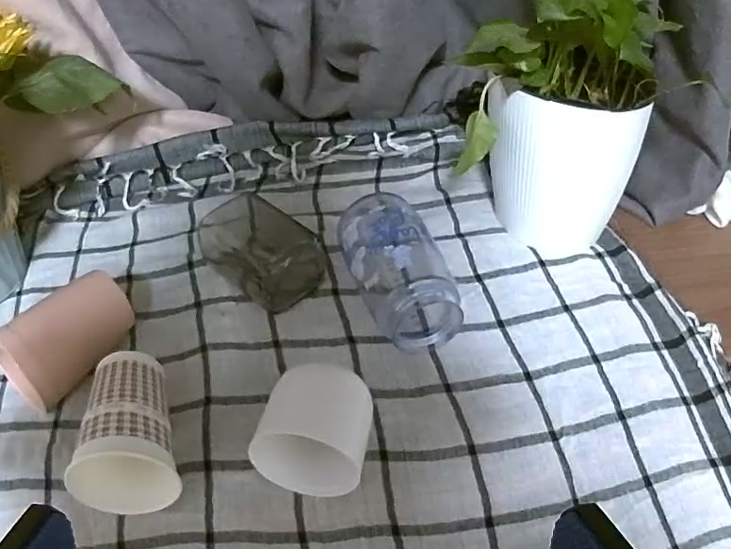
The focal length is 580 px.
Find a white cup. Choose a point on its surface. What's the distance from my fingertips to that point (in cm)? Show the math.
Where the fingertips would meet: pixel (315, 501), depth ≈ 12.9 cm
White cup: pixel (310, 440), depth ≈ 32.5 cm
Forward = object depth − fingertip depth = 32.5 − 12.9 = 19.6 cm
Right of the fingertips ≈ -0.1 cm
Down from the fingertips ≈ 2.0 cm
Total distance = √(forward² + right² + down²) = √(19.6² + (-0.1)² + 2.0²) = 19.7 cm
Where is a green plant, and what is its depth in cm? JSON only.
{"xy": [587, 44], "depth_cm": 37.8}
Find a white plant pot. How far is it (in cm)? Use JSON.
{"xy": [561, 163], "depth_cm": 41.0}
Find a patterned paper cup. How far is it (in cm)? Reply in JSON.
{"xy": [121, 470], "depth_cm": 33.7}
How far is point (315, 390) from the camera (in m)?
0.347
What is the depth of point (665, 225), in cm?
51.0
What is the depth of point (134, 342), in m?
0.473
